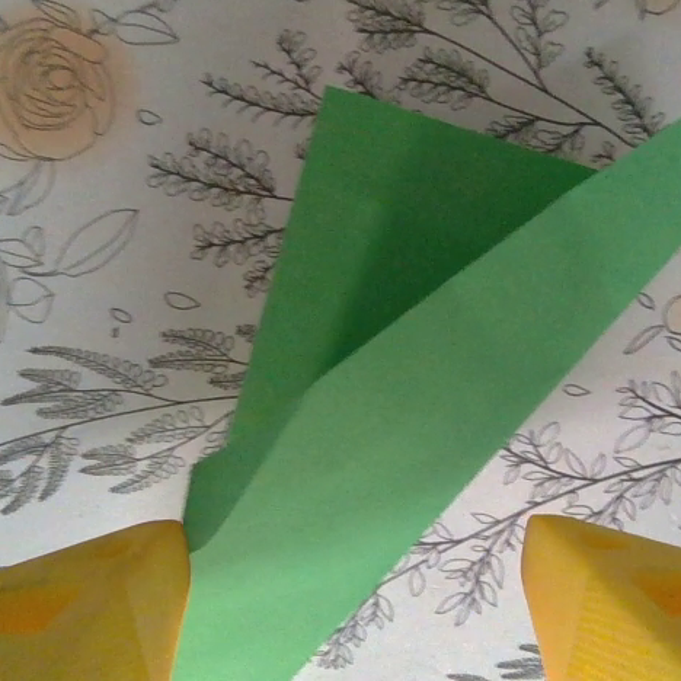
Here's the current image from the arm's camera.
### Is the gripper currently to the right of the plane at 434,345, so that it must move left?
No

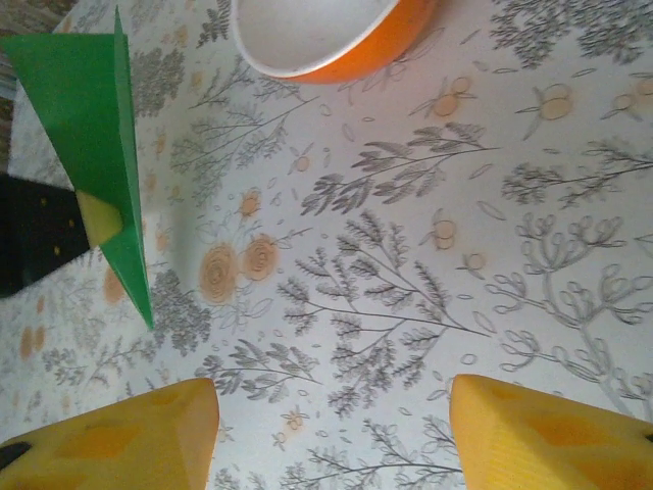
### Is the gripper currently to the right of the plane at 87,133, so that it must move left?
Yes

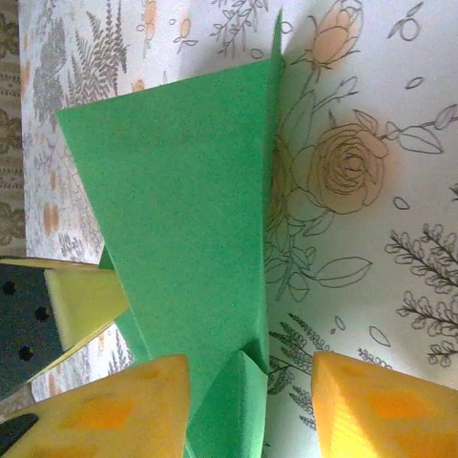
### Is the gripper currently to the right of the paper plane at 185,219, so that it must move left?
Yes

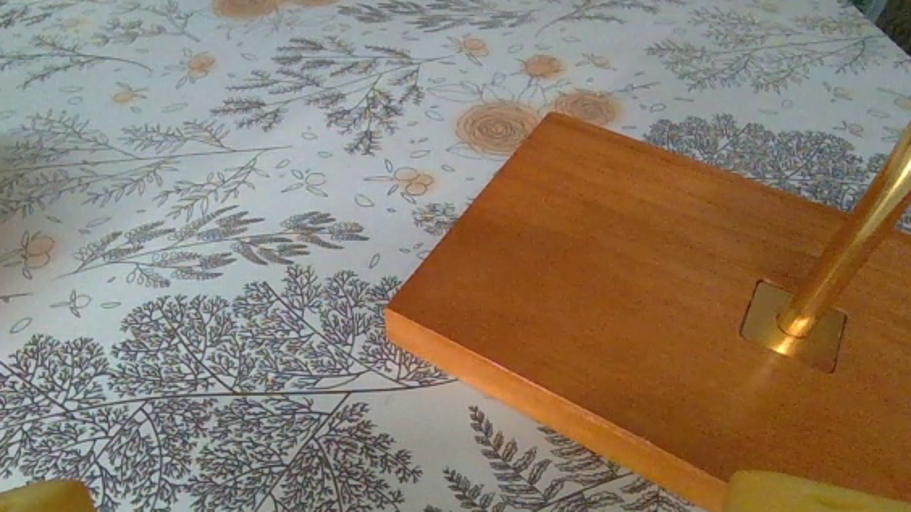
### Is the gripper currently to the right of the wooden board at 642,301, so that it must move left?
No

